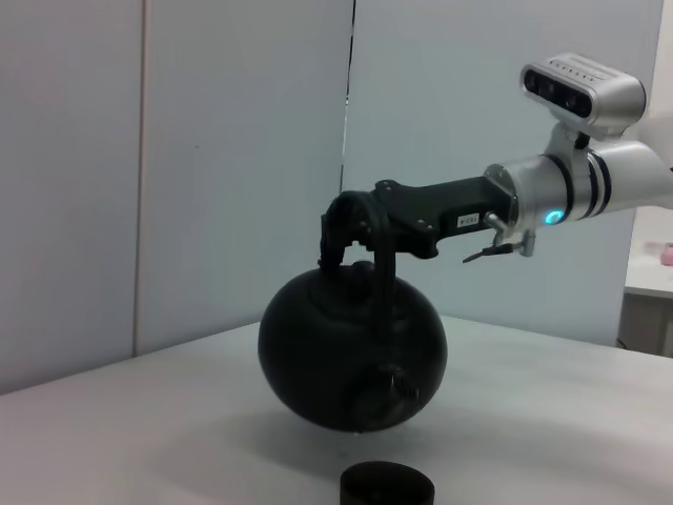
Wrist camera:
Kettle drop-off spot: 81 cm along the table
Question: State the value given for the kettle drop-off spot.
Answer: 81 cm

Question: Which lies at a shorter distance from the camera: the surface at (337, 226) or the surface at (130, 243)?
Answer: the surface at (337, 226)

Question: which is nearer, the surface at (24, 358) or the surface at (19, 437)
Answer: the surface at (19, 437)

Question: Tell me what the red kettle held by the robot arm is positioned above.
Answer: The kettle is black, not red, and it is above a small black cup.

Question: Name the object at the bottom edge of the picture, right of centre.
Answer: a black cup

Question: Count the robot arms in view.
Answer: There is one robot arm.

Question: What depth does the camera see the teapot at (351, 352) at in centimetres?
Answer: around 38.6 cm

